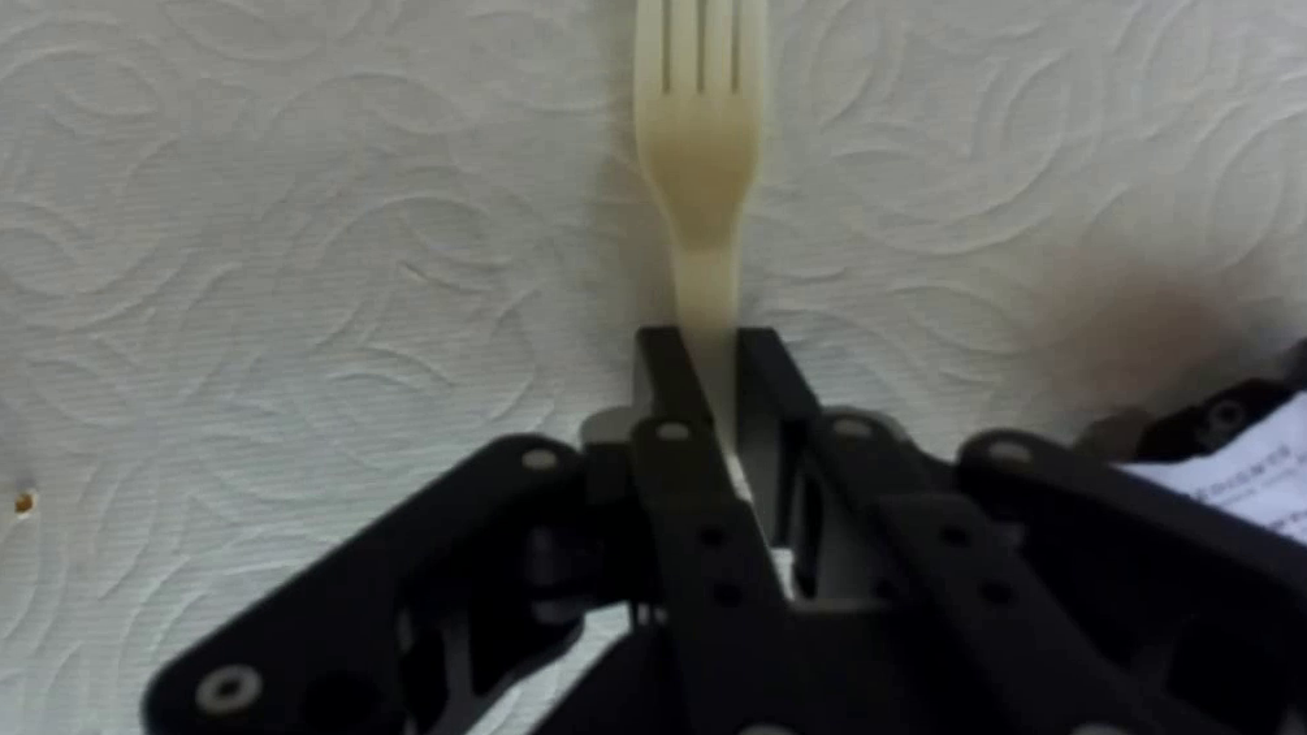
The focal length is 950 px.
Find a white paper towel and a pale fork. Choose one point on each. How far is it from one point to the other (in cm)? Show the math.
White paper towel: pixel (288, 237), depth ≈ 18.3 cm
Pale fork: pixel (702, 148), depth ≈ 16.8 cm
Gap in the image plane ≈ 7.9 cm
Depth gap = 18.3 - 16.8 = 1.5 cm
Total distance = √(gap in the image plane² + depth gap²) = √(7.9² + 1.5²) = 8.0 cm
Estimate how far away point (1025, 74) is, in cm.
17.0
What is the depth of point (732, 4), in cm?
17.0
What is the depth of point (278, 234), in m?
0.18
